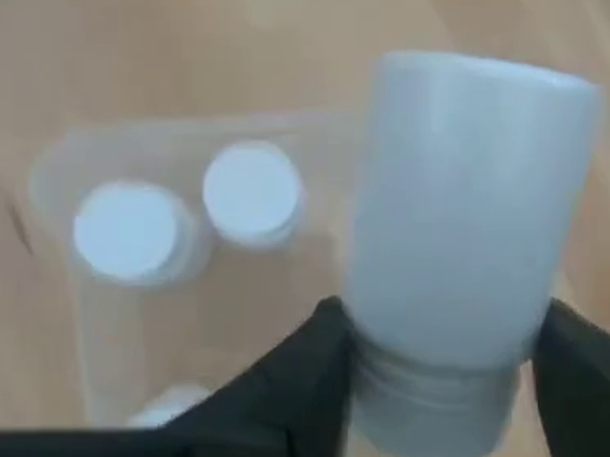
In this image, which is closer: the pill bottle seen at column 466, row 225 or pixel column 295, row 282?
The pill bottle seen at column 466, row 225.

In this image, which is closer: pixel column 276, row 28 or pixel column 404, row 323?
Pixel column 404, row 323.

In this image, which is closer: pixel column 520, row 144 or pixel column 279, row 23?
Pixel column 520, row 144.

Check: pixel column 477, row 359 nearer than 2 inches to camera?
No.

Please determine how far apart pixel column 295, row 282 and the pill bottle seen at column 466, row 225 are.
7.7 inches.

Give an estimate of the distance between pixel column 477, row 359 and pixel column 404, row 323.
0.6 inches.

